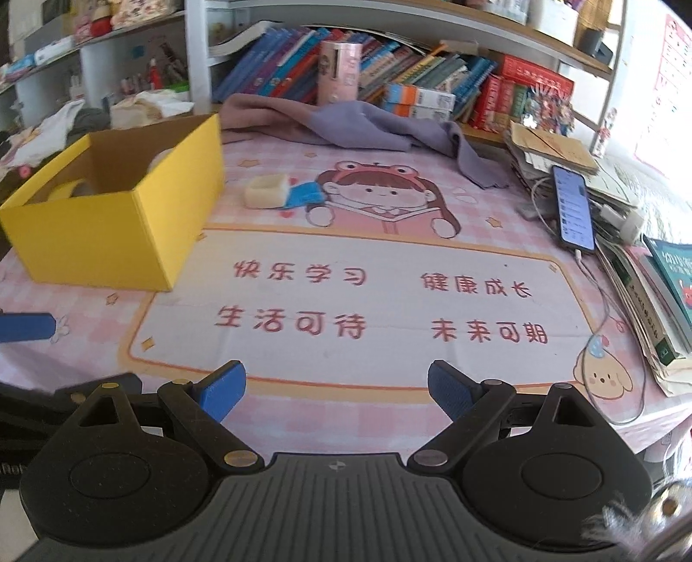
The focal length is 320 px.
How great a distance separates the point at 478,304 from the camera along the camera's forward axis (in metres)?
0.316

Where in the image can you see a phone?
(573, 208)

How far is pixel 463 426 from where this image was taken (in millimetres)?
67

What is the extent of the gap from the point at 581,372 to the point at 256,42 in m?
0.846

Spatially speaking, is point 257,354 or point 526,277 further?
point 526,277

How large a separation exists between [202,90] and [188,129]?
0.313m

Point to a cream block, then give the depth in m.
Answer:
[266, 190], 0.390 m

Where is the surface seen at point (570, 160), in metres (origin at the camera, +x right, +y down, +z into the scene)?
(0.424, -0.230, 0.434)

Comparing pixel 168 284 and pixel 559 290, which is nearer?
pixel 168 284

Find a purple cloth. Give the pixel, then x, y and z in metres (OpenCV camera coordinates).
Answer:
(346,126), at (0.019, -0.293, 0.533)

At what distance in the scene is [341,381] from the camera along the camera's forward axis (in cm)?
24.9

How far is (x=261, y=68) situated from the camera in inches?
23.88

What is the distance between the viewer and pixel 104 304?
27.9cm

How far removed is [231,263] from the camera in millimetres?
333

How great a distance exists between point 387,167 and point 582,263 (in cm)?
36.3

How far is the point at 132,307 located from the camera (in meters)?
0.281

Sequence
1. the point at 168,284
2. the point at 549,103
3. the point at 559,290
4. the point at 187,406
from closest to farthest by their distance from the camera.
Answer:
the point at 187,406
the point at 168,284
the point at 559,290
the point at 549,103

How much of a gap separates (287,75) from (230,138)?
0.722ft

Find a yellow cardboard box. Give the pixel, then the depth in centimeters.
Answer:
(108, 234), 24.0 centimeters

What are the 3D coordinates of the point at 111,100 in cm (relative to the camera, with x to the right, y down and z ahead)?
(-67.9, -56.7, 67.4)

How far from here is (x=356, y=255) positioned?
0.354m
